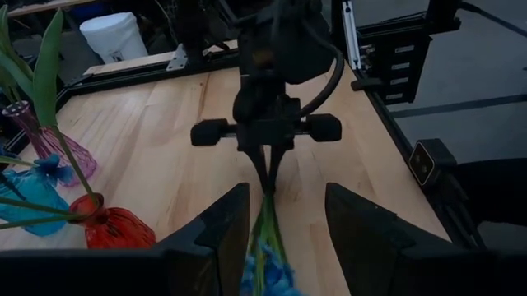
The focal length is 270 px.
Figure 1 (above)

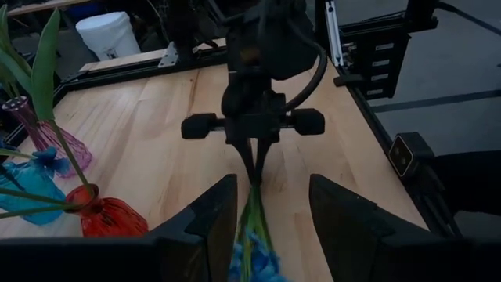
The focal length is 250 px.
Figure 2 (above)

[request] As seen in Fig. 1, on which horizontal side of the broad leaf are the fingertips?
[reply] Right
